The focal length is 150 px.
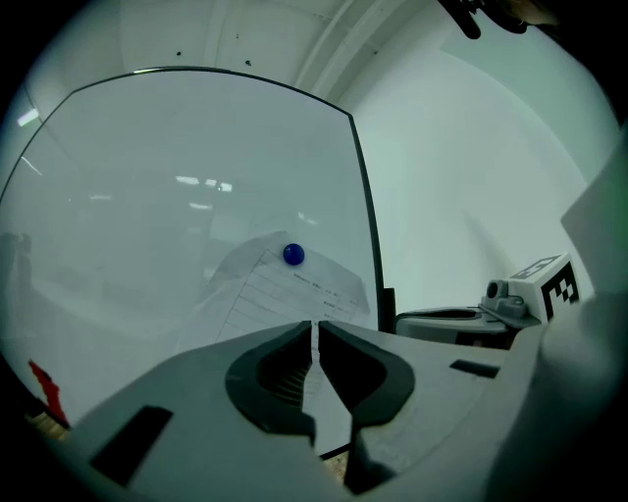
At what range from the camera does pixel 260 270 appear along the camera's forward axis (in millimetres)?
182

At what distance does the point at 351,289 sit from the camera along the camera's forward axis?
0.236 metres

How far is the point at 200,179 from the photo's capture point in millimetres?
167

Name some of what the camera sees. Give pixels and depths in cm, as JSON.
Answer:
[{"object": "paper", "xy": [284, 295], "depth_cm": 18.8}]

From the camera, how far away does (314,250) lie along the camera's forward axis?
8.78 inches

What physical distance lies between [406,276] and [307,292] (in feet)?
0.750

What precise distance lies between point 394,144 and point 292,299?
1.976 ft

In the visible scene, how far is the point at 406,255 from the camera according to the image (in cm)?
29.6

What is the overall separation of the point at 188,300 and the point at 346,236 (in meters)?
0.250

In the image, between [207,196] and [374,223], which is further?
[374,223]

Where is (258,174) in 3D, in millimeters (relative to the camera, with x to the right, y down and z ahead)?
(-87, -119, 210)

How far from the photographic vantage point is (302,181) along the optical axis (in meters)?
0.243

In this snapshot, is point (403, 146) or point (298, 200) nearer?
point (298, 200)

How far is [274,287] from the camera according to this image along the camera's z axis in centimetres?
18.5

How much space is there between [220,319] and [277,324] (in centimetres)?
7.0

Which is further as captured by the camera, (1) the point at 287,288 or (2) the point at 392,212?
(2) the point at 392,212

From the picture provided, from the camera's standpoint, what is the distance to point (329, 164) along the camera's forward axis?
284mm

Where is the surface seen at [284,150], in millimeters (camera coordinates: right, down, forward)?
(-56, -184, 242)
